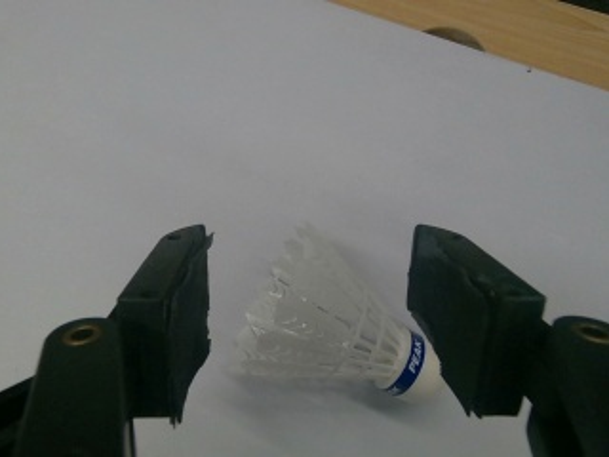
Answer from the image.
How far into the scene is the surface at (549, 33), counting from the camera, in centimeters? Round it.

29 centimeters

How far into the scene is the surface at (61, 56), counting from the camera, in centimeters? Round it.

24 centimeters

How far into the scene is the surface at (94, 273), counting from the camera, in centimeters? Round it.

19 centimeters

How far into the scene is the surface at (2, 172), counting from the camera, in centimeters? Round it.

21 centimeters

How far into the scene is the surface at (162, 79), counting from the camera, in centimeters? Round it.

24 centimeters

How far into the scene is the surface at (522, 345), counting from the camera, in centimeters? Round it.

7 centimeters

